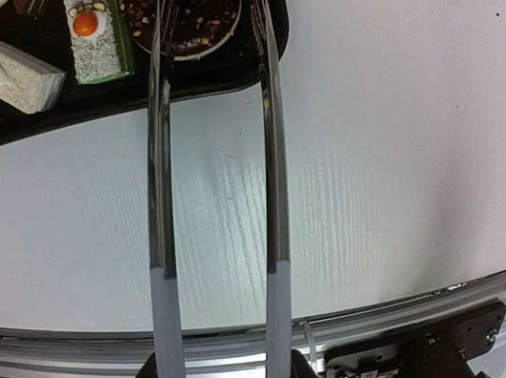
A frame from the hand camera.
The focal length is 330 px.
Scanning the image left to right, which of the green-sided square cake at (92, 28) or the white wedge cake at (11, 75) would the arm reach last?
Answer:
The green-sided square cake.
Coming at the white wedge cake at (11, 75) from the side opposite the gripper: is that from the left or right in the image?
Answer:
Left.
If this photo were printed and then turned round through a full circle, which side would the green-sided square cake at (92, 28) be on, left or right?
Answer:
Left.
